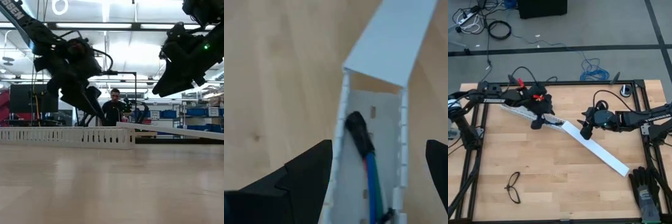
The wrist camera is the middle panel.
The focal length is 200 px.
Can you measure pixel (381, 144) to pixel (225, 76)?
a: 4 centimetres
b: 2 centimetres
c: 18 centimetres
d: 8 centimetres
c: 18 centimetres
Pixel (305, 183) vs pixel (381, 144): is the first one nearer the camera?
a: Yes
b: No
a: Yes
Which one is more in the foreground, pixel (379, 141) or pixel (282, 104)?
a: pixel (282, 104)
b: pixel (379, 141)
b: pixel (379, 141)
